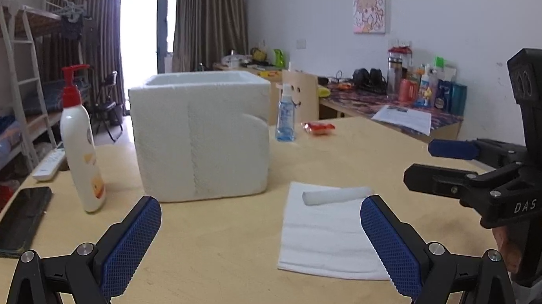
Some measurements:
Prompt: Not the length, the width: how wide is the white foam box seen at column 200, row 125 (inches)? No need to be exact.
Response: 7

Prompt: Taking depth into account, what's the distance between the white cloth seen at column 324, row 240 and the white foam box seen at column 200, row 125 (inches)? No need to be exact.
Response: 8

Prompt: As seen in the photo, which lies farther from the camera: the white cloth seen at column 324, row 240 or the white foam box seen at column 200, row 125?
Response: white foam box

